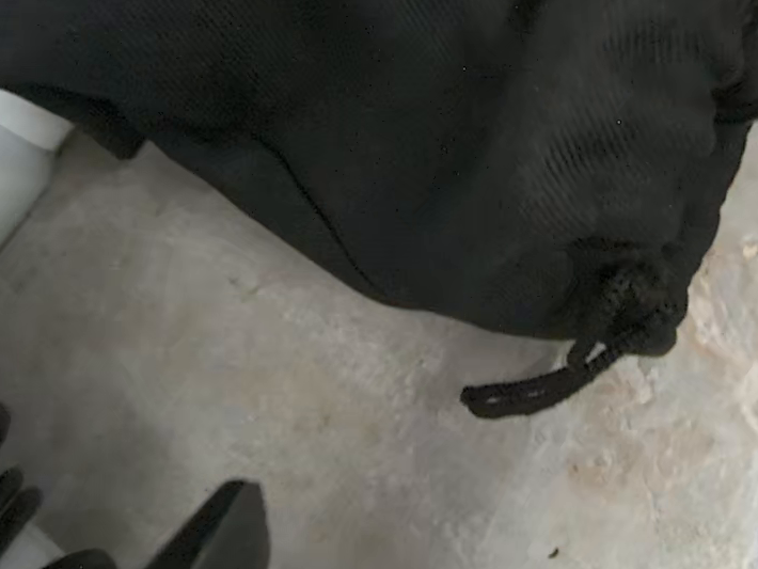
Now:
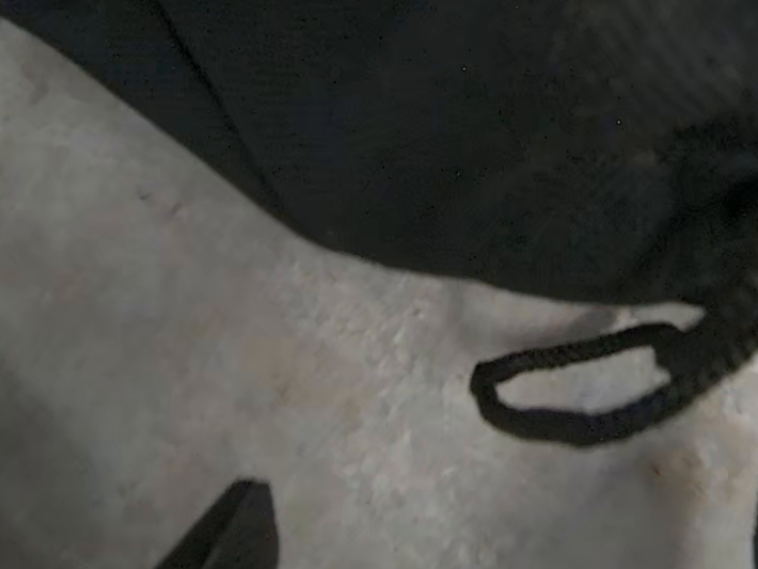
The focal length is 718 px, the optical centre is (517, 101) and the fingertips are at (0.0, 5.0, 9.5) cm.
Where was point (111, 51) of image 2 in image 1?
[247, 185]
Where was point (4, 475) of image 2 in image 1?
[119, 480]
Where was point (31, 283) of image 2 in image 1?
[147, 341]
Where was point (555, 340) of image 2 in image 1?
[513, 379]
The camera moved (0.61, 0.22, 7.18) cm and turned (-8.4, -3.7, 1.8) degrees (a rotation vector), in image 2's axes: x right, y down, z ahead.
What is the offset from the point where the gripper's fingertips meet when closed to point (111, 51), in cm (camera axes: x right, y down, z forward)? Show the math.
In image 1: (247, 185)
Lens distortion: small
With the camera's turn undone = (247, 185) rotated by (8.4, 3.7, -1.8) degrees = (302, 86)
Disparity in x = 302 − 111 = 191 px
Pixels from centre = 302 − 517 = -215 px
Depth = (focal length × move right − pixels from centre × move ahead) ÷ disparity = (718 × 0.61 − (-215) × 7.18) ÷ 191 = (437.98 − (-1543.7)) ÷ 191 = 1981.68 ÷ 191 = 10.4 cm
Right of the camera = (x − centre x) × depth ÷ focal length = (111 − 517) × 10.4 ÷ 718 = -5.9 cm
Down from the camera = (y − centre y) × depth ÷ focal length = (51 − 101) × 10.4 ÷ 718 = -0.7 cm
From the fingertips = (right, down, depth) − fingertips = (-5.9, -0.7, 10.4) − (0.0, 5.0, 9.5) = (-5.9, -5.7, 0.9) cm
If I closed now, would that point be between the fingertips? no
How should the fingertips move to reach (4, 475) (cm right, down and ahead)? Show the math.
In image 1: (119, 480)
Lens distortion: small
With the camera's turn undone = (119, 480) rotated by (8.4, 3.7, -1.8) degrees = (209, 355)
Disparity in x = 209 − 4 = 205 px
Pixels from centre = 209 − 517 = -308 px
Depth = (focal length × move right − pixels from centre × move ahead) ÷ disparity = (718 × 0.61 − (-308) × 7.18) ÷ 205 = (437.98 − (-2211.44)) ÷ 205 = 2649.42 ÷ 205 = 12.9 cm
Right of the camera ≈ -9.2 cm
Down from the camera ≈ 6.3 cm
From the fingertips = (right, down, depth) − fingertips = (-9.2, 6.3, 12.9) − (0.0, 5.0, 9.5) = (-9.2, 1.3, 3.4) cm
If I closed now, would that point be between the fingertips? no
